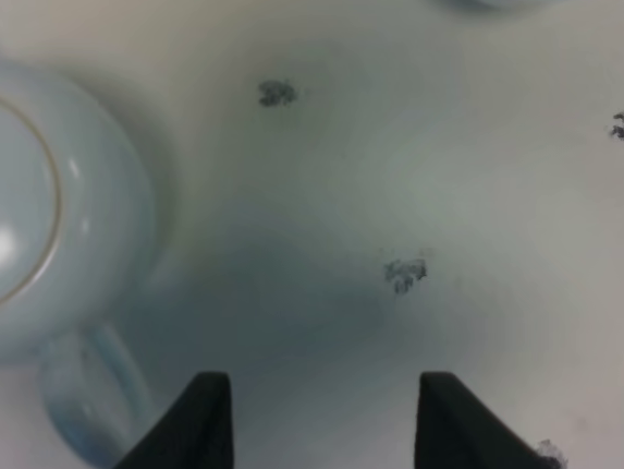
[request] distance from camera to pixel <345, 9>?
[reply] 214 millimeters
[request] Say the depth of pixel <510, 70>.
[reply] 215 millimeters
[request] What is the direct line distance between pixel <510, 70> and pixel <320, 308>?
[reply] 98 millimeters
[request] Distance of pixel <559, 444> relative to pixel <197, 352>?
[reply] 117 millimeters
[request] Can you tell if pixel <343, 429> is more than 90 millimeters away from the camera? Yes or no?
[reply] Yes
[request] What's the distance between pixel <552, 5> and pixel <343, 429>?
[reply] 152 millimeters
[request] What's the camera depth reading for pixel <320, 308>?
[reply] 208 millimeters
